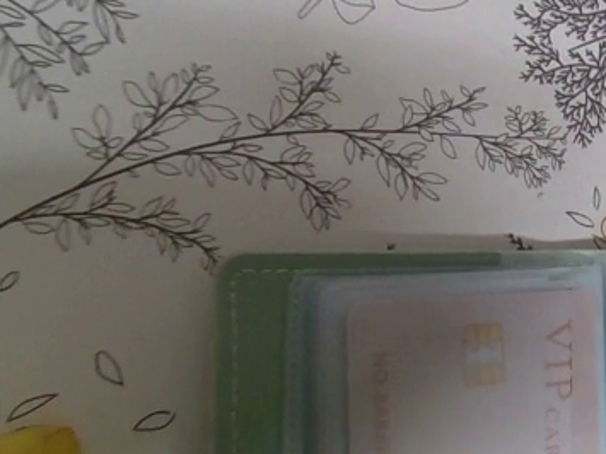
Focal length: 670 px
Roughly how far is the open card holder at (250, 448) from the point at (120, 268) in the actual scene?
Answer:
40 mm
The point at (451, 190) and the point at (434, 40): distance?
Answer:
33 mm
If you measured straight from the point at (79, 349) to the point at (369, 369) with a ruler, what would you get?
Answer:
51 mm
